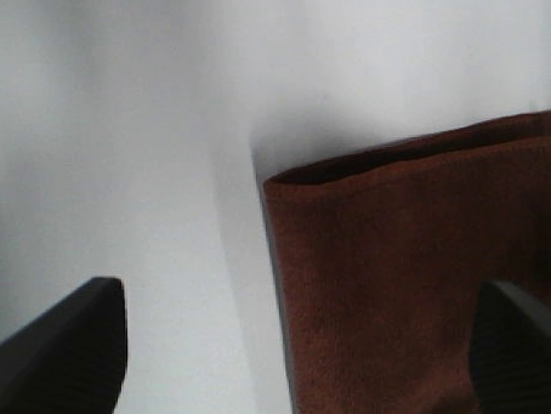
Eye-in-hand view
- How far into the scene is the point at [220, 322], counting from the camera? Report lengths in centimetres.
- The camera is 23.7 centimetres from the point at [220, 322].
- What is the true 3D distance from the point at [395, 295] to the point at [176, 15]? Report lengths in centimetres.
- About 13.7 centimetres apart.
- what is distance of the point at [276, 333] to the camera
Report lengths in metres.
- The camera is 0.245 metres from the point at [276, 333].
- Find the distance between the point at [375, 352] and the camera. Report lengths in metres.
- Around 0.244 metres.
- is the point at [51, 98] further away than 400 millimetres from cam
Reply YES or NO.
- NO.
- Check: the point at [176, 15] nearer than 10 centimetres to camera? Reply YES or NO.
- NO.
